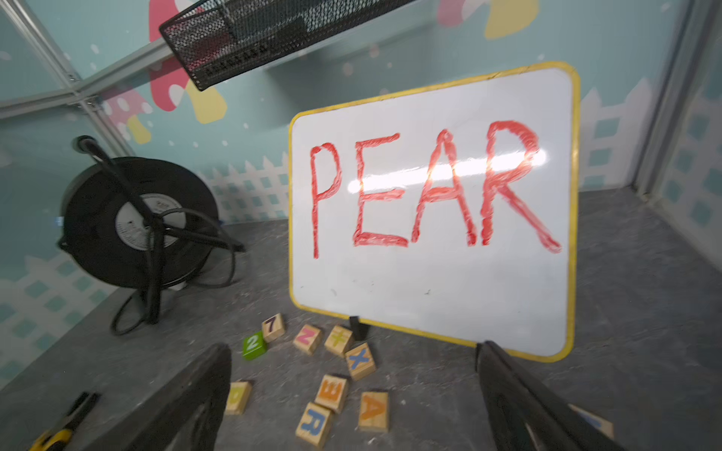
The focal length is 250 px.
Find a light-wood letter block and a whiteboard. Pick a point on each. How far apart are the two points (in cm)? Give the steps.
Light-wood letter block: at (332, 393), depth ≈ 29.1 cm
Whiteboard: at (414, 274), depth ≈ 31.1 cm
Offset in the image plane ≈ 15.9 cm
Depth offset = 31.1 - 29.1 = 2.0 cm
Distance = sqrt(offset in the image plane^2 + depth offset^2) = sqrt(15.9^2 + 2.0^2) = 16.0 cm
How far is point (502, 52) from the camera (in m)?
0.411
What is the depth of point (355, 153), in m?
0.343
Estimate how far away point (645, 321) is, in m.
0.269
